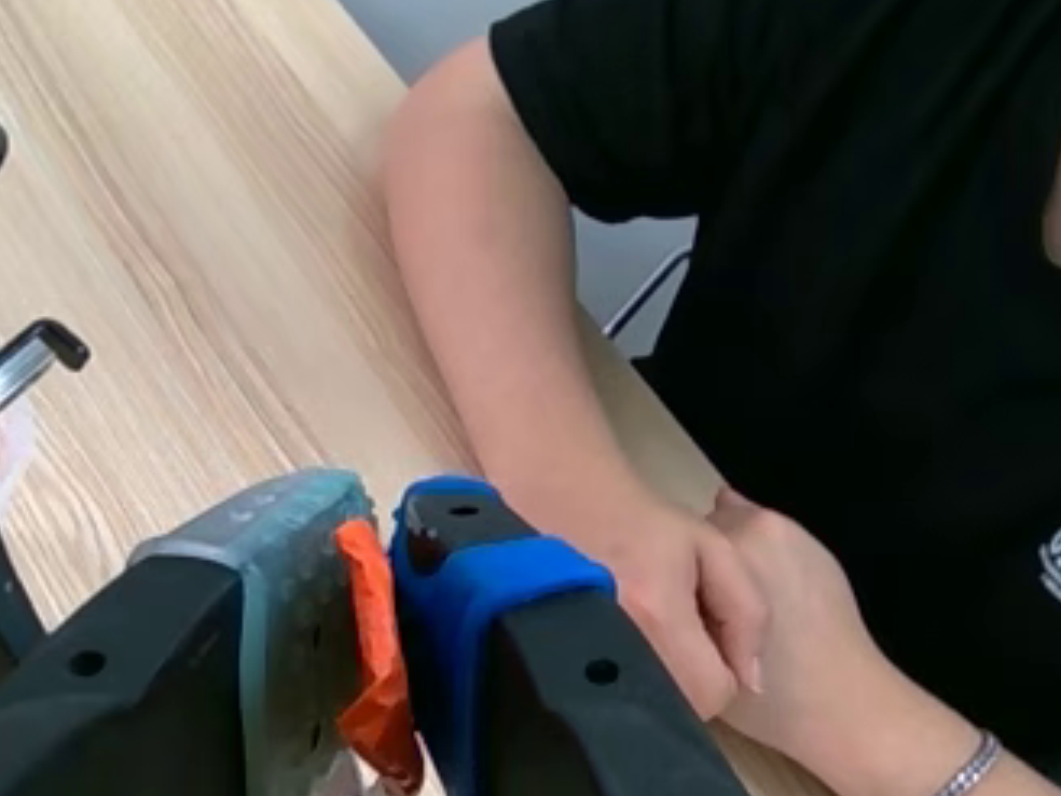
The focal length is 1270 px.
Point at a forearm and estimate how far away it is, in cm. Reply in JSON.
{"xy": [473, 202], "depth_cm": 60.2}
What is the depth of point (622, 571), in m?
0.487
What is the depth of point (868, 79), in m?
0.561
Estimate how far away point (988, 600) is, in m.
0.603
